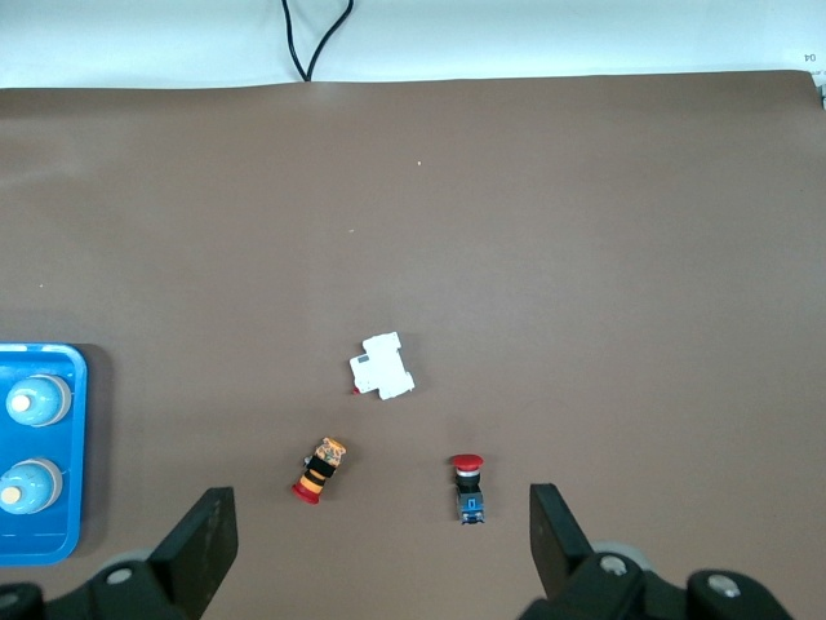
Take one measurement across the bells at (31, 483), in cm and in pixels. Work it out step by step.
True size: about 6.2 cm
Edge pixels: (31, 460), (31, 513)
Size in the image = 513 - 460 = 53 px
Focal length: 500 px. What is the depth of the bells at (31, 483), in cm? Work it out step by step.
Depth = focal length * true size / size in the image = 500 * 6.2 / 53 = 58.5 cm
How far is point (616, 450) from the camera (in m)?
0.654
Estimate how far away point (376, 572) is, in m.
0.634
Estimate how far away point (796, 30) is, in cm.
69.1
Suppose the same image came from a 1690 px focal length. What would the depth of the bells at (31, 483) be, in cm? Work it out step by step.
Depth = focal length * true size / size in the image = 1690 * 6.2 / 53 = 197.7 cm
